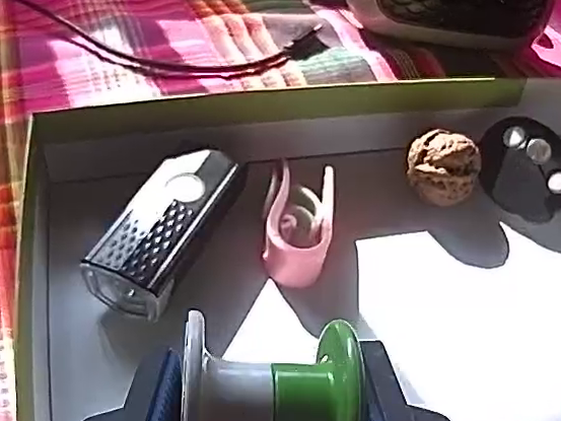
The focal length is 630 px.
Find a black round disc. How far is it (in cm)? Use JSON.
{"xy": [534, 166], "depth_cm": 23.3}
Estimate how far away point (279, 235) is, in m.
0.203
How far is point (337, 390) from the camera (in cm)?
10.4
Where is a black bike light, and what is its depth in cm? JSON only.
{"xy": [162, 231], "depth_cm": 19.1}
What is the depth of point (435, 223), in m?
0.231
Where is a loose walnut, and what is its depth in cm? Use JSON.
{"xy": [442, 154], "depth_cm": 22.1}
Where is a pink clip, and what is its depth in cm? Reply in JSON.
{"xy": [300, 214], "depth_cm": 21.4}
